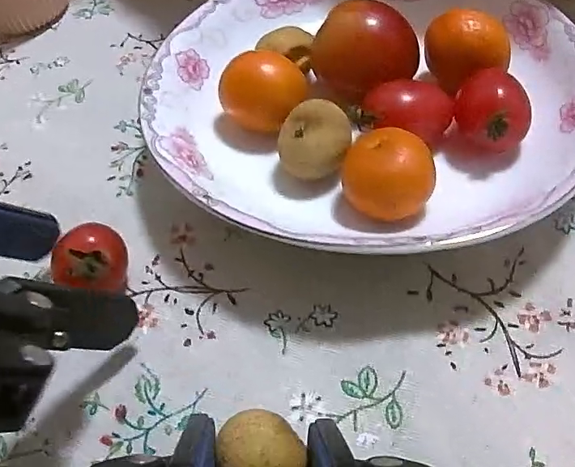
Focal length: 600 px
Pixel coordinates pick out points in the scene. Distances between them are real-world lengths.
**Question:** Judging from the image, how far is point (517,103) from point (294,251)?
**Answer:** 9.6 centimetres.

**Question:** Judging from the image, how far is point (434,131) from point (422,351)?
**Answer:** 8.0 centimetres.

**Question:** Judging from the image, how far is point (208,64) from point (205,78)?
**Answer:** 0.8 centimetres.

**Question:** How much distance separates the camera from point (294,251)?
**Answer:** 21.1 centimetres.

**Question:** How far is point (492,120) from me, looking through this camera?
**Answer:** 20.0 centimetres.

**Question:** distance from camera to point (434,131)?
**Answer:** 21.2 centimetres.

